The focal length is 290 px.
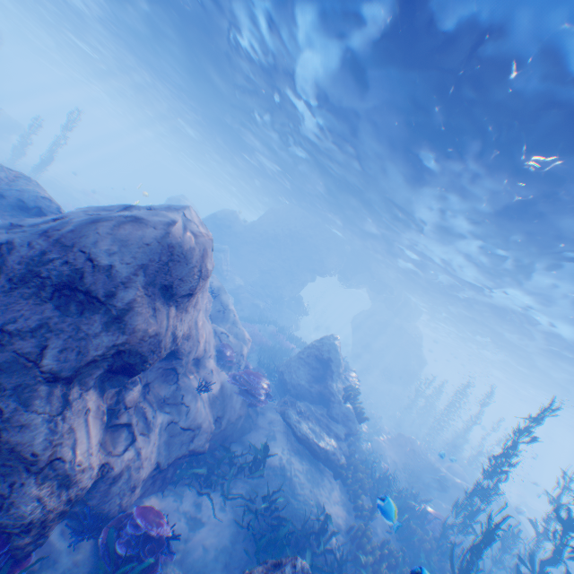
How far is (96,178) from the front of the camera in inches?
2655

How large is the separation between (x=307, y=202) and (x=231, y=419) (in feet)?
70.0

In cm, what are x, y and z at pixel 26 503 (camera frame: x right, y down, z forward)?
(-353, 294, 389)

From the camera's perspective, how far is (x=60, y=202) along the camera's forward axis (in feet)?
94.1

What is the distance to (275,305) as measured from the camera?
30.8m

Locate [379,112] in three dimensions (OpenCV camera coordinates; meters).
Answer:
(3.45, -6.48, 10.66)

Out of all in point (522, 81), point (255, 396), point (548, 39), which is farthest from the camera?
point (255, 396)

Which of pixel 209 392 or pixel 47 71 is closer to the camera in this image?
pixel 209 392

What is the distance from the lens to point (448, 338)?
43.7 meters

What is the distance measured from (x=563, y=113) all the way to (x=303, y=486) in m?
12.3

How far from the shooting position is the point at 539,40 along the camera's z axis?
19.6 feet

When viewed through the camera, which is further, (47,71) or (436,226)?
(47,71)

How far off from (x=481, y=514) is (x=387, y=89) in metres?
25.0

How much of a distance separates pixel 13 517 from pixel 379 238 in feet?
75.7

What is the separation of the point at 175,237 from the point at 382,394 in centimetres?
3214

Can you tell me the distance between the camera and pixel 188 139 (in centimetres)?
3369

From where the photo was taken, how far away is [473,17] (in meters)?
6.32

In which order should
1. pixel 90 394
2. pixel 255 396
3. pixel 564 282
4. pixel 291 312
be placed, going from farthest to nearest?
pixel 291 312 → pixel 564 282 → pixel 255 396 → pixel 90 394

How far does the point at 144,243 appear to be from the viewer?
17.7 feet

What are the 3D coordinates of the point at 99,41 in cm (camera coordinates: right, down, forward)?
(-1501, -1959, 2292)

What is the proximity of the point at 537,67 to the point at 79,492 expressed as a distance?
12.2 metres

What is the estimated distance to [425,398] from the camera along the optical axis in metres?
28.5

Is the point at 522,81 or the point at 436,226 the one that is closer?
the point at 522,81
